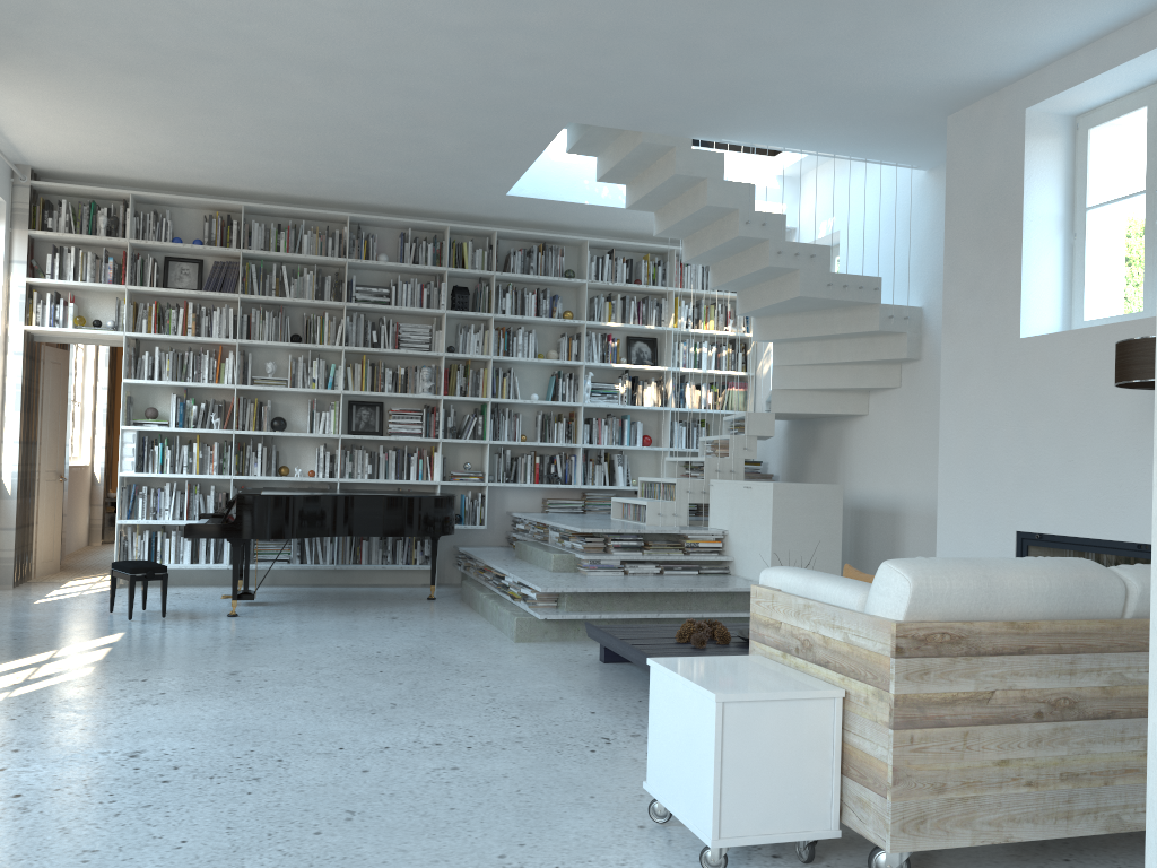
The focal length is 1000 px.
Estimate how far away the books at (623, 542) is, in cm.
704.9
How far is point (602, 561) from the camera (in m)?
6.877
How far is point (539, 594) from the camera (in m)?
6.357
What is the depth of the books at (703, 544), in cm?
722.8
